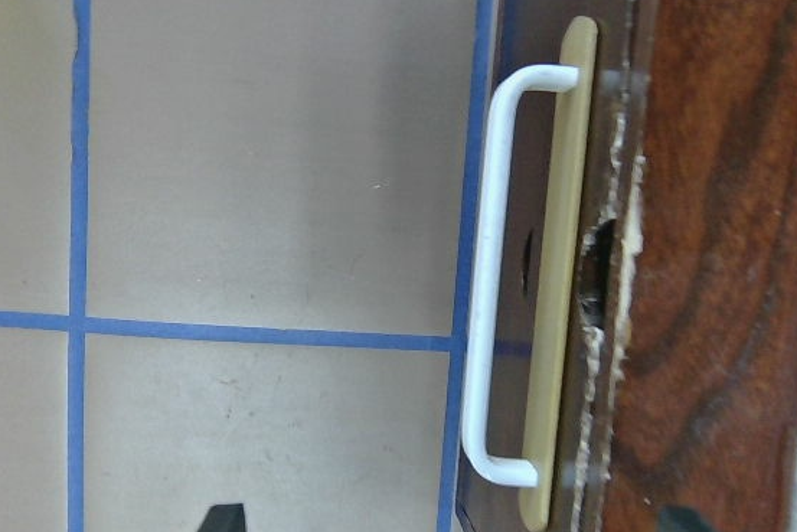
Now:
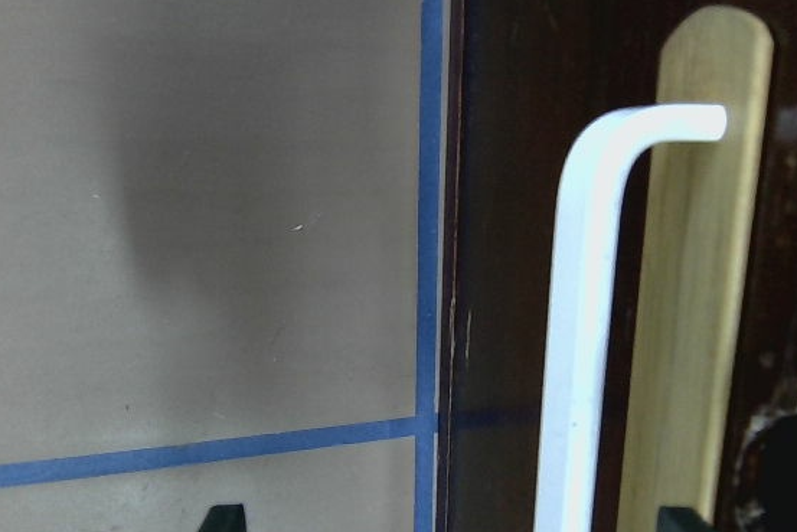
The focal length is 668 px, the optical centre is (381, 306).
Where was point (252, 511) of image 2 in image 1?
[327, 386]
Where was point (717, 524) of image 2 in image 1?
[569, 307]
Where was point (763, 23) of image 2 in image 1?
[593, 22]
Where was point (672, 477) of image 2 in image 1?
[552, 287]
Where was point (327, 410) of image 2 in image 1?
[386, 320]
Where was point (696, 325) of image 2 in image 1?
[564, 191]
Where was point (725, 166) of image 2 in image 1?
[577, 99]
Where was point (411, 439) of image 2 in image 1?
[447, 354]
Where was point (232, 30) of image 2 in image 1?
[346, 55]
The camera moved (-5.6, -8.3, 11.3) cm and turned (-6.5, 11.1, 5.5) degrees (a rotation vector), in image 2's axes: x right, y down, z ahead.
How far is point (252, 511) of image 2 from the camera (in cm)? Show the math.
In image 1: (327, 386)
Lens distortion: small
Without the rotation = (327, 386) rotated by (6.5, -11.1, -5.5) degrees = (199, 322)
Shift in y = 322 - 511 = -189 px
Pixels from centre = 322 - 306 = 16 px
Depth = (focal length * move down - pixels from centre * move ahead) / shift = (668 * (-8.3) - 16 * 11.3) / (-189) = (-5544.4 - 180.8) / (-189) = -5725.2 / (-189) = 30.3 cm
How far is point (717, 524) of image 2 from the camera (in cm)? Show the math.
In image 1: (569, 307)
Lens distortion: small
Without the rotation = (569, 307) rotated by (6.5, -11.1, -5.5) degrees = (432, 221)
Shift in y = 221 - 524 = -303 px
Pixels from centre = 221 - 306 = -85 px
Depth = (focal length * move down - pixels from centre * move ahead) / shift = (668 * (-8.3) - (-85) * 11.3) / (-303) = (-5544.4 - (-960.5)) / (-303) = -4583.9 / (-303) = 15.1 cm
